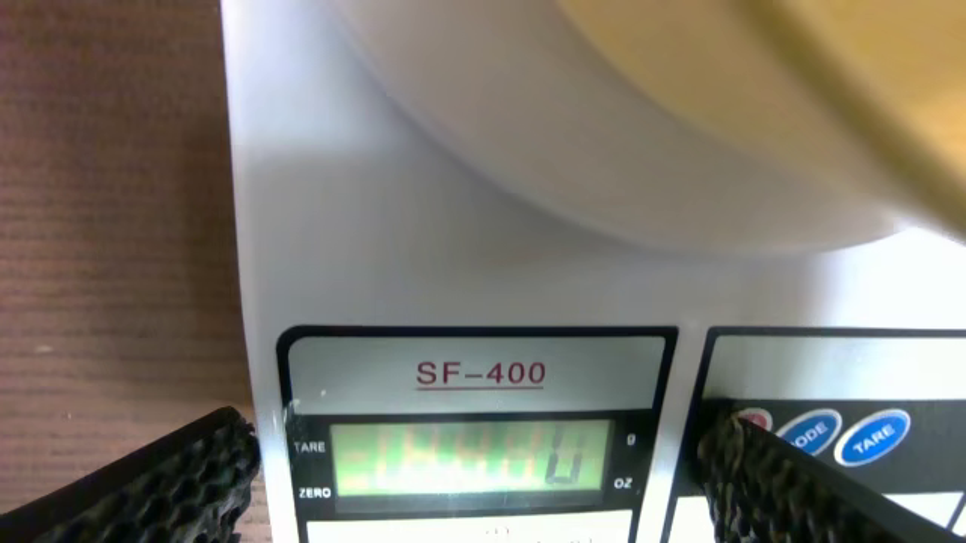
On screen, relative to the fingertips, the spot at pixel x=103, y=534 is lower.
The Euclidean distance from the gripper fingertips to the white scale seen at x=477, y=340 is 2.5 cm.
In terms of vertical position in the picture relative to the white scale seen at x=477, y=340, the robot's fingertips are further down.
